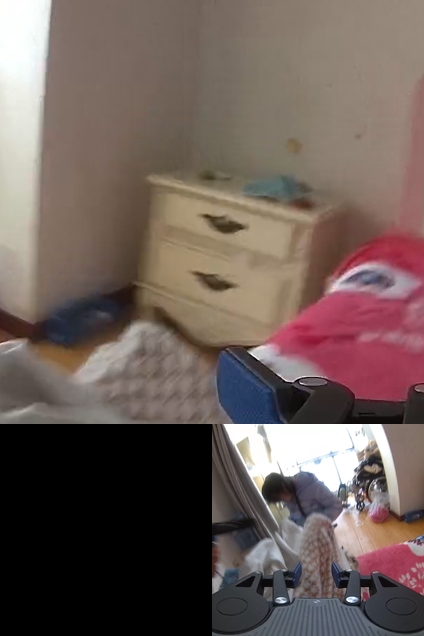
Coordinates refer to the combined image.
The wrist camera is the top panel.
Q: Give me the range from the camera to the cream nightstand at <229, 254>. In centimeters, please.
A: 152 centimeters
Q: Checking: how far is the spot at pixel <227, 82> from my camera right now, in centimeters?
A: 189 centimeters
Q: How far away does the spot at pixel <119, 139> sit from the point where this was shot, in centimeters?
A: 166 centimeters
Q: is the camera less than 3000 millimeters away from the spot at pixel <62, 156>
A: yes
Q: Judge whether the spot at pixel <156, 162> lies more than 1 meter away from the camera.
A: yes
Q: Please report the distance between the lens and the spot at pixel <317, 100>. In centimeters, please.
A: 175 centimeters
